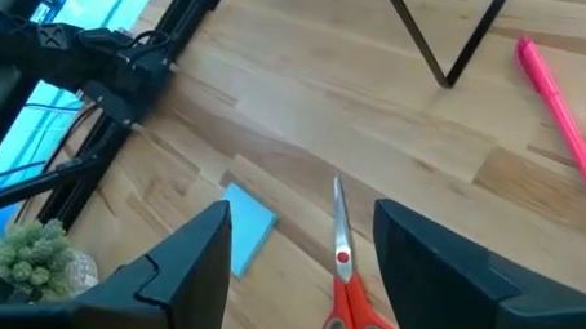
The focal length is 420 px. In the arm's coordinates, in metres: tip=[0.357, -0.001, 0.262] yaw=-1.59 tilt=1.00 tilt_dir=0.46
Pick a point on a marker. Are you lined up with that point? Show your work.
Marker: pixel (532, 62)
Where the gripper would land if lowered vertically: (504, 312)
Offset right in the image: about 0.068 m
Offset up in the image: about 0.191 m
Image right, in the arm's axes = (cos(yaw), sin(yaw)) = (cos(-1.59), sin(-1.59)) = (-0.019, -1.000)
Image up, in the arm's axes = (-sin(yaw), cos(yaw)) = (1.000, -0.019)
Move = offset right * image right + offset up * image up = 0.068 * (-0.019, -1.000) + 0.191 * (1.000, -0.019) = (0.190, -0.072) m
New position = tip + move = (0.357, -0.001) + (0.190, -0.072) = (0.547, -0.073) m
Distance to move = sqrt(0.190^2 + (-0.072)^2) = 0.203 m
Lined up (within 0.02 m)? 0.203 >= 0.02, so no
